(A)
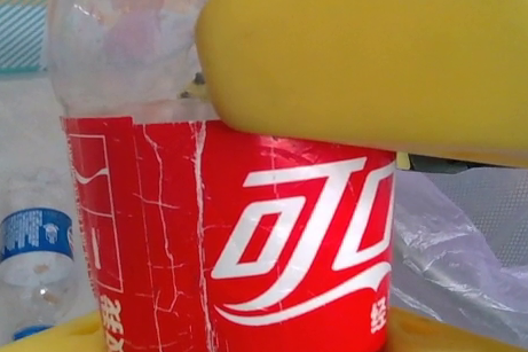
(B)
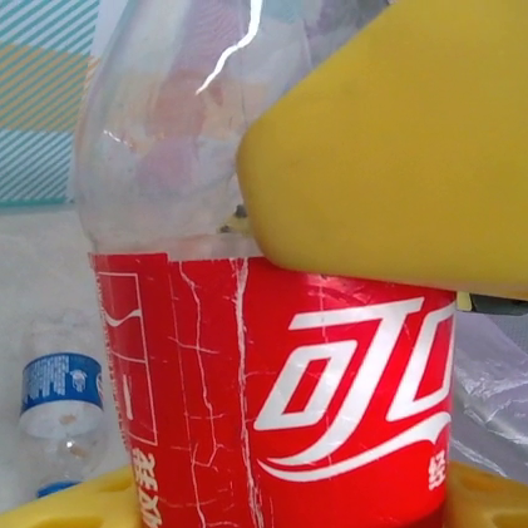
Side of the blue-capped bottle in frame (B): left.
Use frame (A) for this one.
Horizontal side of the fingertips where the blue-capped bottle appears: left
